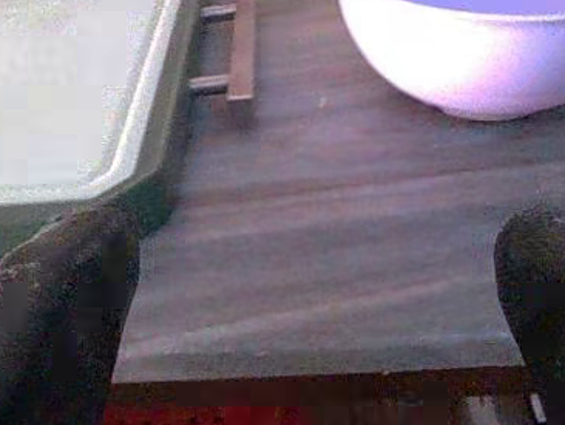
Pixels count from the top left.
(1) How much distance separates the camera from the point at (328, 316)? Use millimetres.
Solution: About 197 millimetres.
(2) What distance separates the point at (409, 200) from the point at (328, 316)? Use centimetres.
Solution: About 6.3 centimetres.
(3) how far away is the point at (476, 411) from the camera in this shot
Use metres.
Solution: About 0.750 metres.
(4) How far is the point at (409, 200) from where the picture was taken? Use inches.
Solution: About 9.3 inches.
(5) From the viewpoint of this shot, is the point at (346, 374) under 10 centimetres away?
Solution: No.
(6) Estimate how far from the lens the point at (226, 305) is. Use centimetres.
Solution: About 20.3 centimetres.
